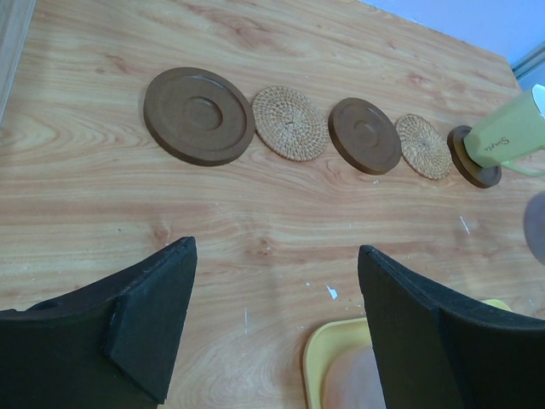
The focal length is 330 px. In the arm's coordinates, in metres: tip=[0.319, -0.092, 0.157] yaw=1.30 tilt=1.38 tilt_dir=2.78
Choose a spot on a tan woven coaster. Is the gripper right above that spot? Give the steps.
Tan woven coaster: pixel (290, 125)
Where the gripper would land: (202, 306)
Error right in the image ≈ 0.072 m
Error up in the image ≈ 0.207 m
Image right, in the arm's axes = (cos(yaw), sin(yaw)) = (cos(1.30), sin(1.30)) = (0.267, 0.964)
Image up, in the arm's axes = (-sin(yaw), cos(yaw)) = (-0.964, 0.267)
Move = error right * image right + error up * image up = 0.072 * (0.267, 0.964) + 0.207 * (-0.964, 0.267) = (-0.180, 0.125) m
New position = tip + move = (0.319, -0.092) + (-0.180, 0.125) = (0.139, 0.033) m
Length of the move = sqrt((-0.180)^2 + 0.125^2) = 0.219 m
Lined up (within 0.02 m)? 0.219 >= 0.02, so no
